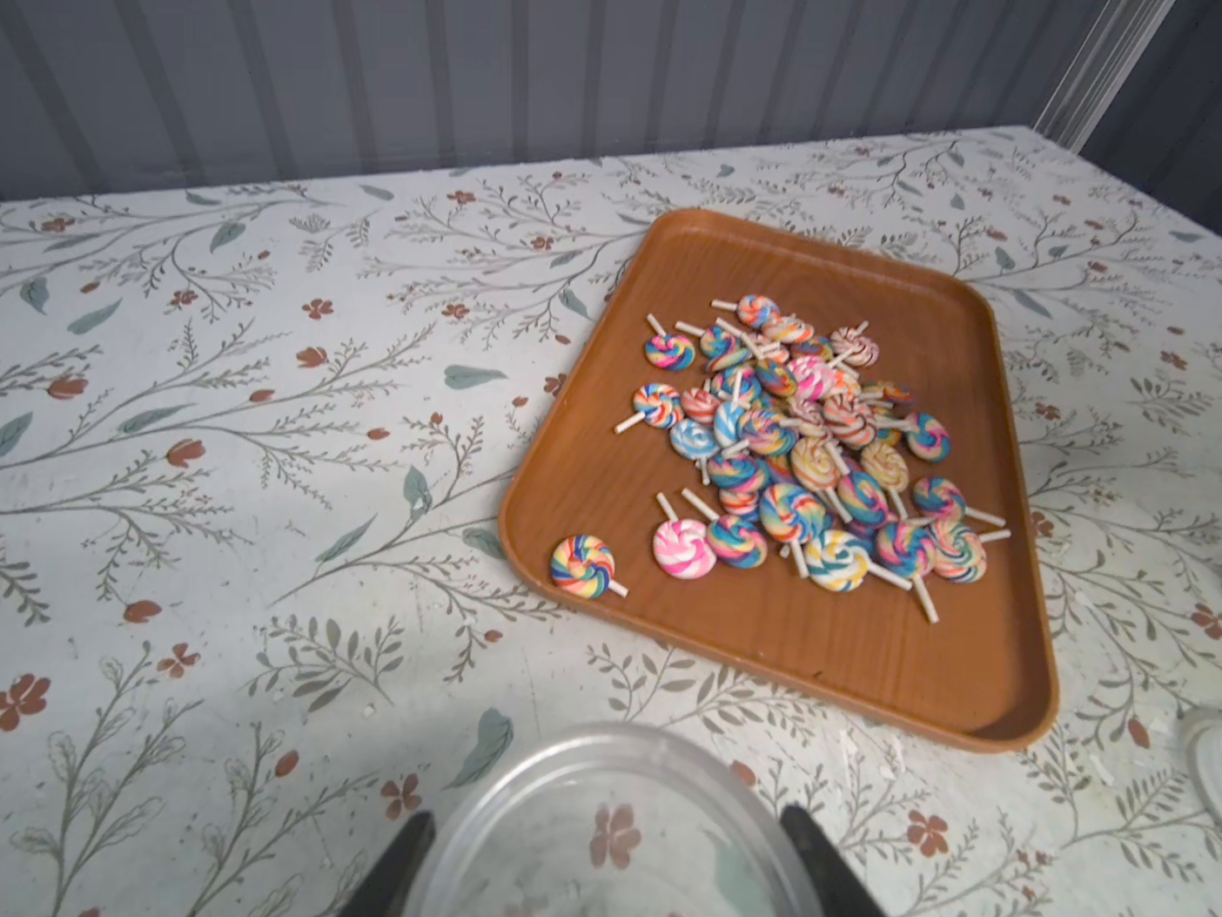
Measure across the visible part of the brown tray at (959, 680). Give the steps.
Physical span ≈ 22.4 cm
Edges: (571, 373), (1031, 540)
Apparent span = √((1031 − 571)² + (540 − 373)²) = 489 px
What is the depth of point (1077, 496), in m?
0.296
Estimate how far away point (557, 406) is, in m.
0.277
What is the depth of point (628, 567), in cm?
24.1
